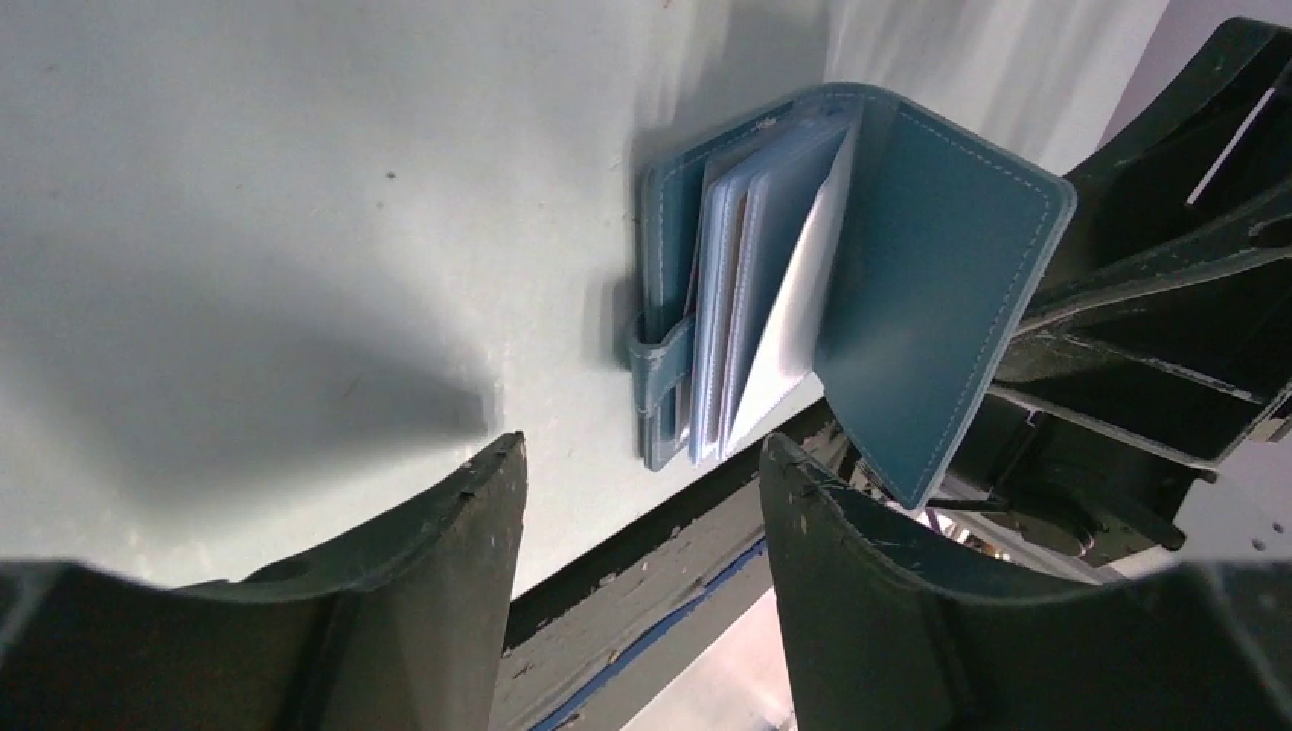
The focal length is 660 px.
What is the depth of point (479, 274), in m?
0.128
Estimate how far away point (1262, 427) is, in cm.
17.8
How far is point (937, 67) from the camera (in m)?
0.243
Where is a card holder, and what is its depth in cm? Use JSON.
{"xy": [881, 296], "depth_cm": 18.8}
